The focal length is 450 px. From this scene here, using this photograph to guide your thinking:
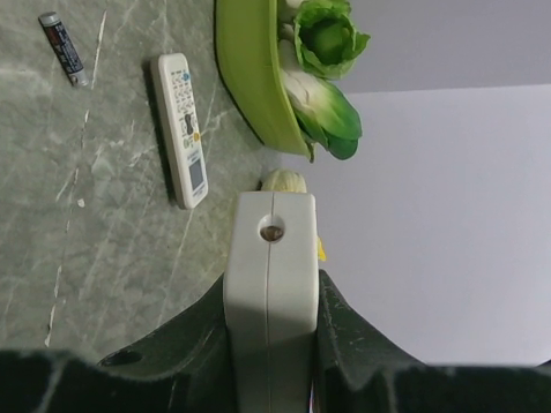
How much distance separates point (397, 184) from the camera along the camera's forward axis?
902 millimetres

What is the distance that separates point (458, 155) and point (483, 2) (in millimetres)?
286

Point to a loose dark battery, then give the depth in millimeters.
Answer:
[64, 49], 268 millimeters

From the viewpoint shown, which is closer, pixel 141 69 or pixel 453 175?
pixel 141 69

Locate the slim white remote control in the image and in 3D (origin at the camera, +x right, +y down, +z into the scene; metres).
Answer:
[270,323], at (-0.001, 0.025, 0.097)

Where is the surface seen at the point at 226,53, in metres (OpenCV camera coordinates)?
(-0.056, -0.177, 0.532)

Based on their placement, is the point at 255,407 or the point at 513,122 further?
the point at 513,122

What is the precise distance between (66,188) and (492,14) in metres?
0.75

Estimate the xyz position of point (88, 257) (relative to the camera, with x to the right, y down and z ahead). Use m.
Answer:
(-0.120, 0.033, 0.295)

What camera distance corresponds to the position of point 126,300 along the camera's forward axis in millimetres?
337

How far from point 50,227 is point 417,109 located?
0.83 metres

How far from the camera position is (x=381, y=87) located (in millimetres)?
958

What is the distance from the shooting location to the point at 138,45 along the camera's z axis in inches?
14.42

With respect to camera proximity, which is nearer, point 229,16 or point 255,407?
point 255,407

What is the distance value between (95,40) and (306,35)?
11.03 inches

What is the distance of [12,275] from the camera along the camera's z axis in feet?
0.77

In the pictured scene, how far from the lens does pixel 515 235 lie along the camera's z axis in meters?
0.83

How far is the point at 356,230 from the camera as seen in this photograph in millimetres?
887

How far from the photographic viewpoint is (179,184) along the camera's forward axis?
0.40 metres
